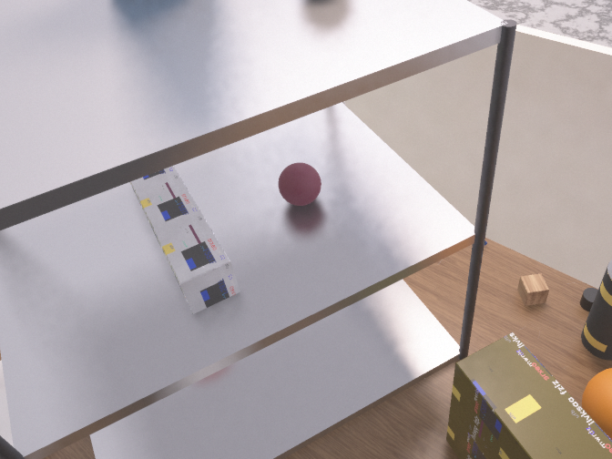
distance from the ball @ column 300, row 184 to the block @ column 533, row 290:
13.7 in.
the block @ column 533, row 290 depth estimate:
27.4 in.
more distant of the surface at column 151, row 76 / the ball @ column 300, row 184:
The ball @ column 300, row 184.
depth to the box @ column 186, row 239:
19.7 in.
